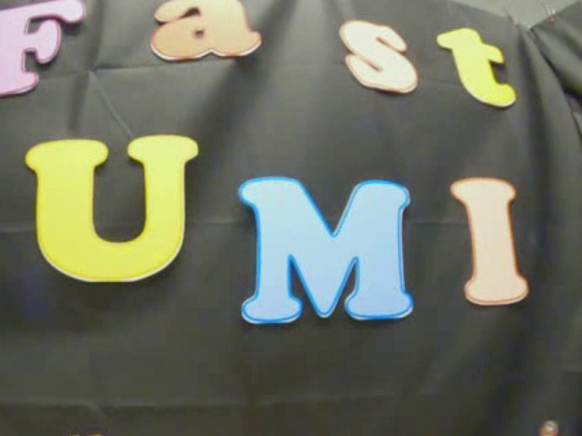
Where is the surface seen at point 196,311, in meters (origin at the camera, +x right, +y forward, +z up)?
(-0.178, 0.801, -0.203)

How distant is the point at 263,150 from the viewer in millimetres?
896

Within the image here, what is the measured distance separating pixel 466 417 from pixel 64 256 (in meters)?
0.973

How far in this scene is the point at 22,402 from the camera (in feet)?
2.254

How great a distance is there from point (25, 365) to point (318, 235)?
26.38 inches

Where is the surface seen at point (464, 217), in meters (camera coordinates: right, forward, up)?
(0.395, 0.934, 0.020)

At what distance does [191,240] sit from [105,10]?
0.698m

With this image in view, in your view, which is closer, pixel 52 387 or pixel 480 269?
pixel 52 387

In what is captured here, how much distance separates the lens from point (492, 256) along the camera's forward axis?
92.0cm

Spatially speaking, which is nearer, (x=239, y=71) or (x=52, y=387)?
(x=52, y=387)

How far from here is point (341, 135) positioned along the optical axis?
932 millimetres

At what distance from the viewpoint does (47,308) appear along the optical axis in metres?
0.738

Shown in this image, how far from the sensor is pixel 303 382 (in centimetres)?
80.9

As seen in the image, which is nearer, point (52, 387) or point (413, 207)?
point (52, 387)

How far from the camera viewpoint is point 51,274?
2.469 ft

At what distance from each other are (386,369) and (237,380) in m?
0.310

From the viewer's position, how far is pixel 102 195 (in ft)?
2.730

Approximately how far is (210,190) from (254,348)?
1.189 feet

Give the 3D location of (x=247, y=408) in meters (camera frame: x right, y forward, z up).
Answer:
(-0.068, 0.784, -0.422)

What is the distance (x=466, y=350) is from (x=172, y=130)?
0.819 meters

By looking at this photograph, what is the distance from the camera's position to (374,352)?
0.839 metres
